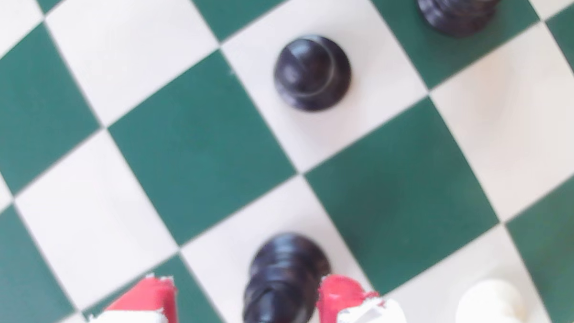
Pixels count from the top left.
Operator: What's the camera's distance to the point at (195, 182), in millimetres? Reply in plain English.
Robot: The estimated depth of the point at (195, 182) from the camera is 146 millimetres.
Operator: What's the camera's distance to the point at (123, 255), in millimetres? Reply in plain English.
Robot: The estimated depth of the point at (123, 255) from the camera is 150 millimetres.
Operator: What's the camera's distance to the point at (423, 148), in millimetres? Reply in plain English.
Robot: The estimated depth of the point at (423, 148) from the camera is 139 millimetres.
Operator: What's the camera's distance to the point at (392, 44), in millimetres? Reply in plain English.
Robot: The estimated depth of the point at (392, 44) from the camera is 138 millimetres.
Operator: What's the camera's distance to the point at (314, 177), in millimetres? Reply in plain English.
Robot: The estimated depth of the point at (314, 177) from the camera is 143 millimetres.
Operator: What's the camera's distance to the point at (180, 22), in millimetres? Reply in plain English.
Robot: The estimated depth of the point at (180, 22) from the camera is 144 millimetres.
